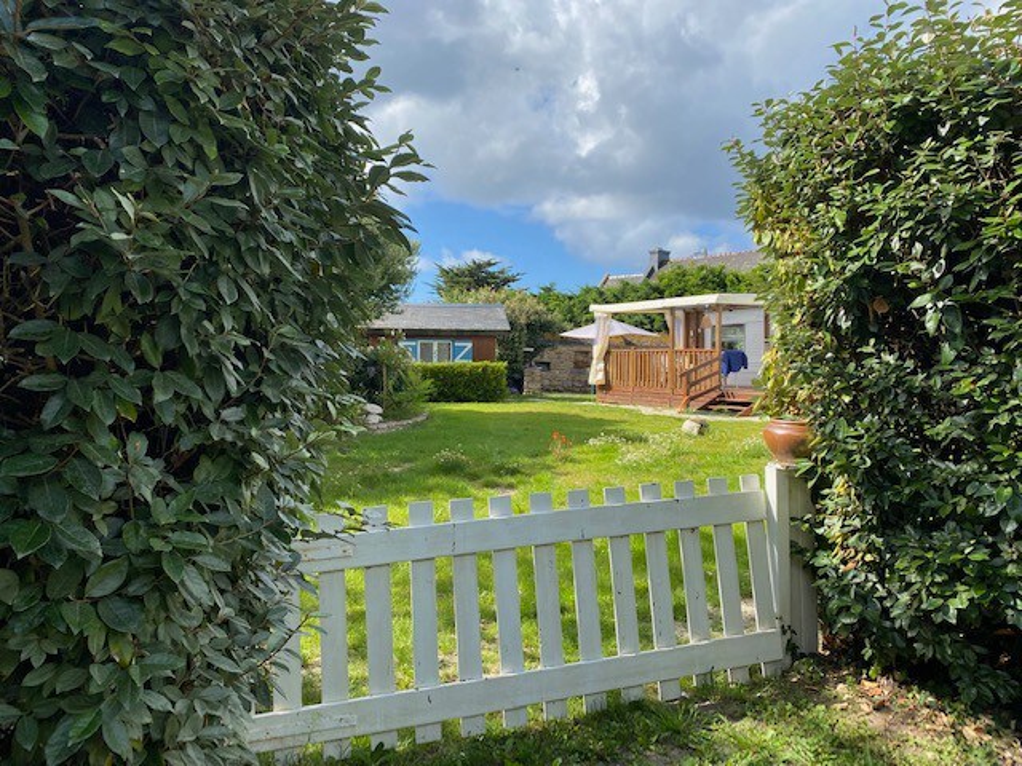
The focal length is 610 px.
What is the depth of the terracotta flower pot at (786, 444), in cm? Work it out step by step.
Opposite edges: (762, 435), (811, 435)
True size ≈ 22.3 cm
Size in the image = 811 − 762 = 49 px
Depth = focal length × true size / size in the image = 610 × 22.3 / 49 = 277.6 cm
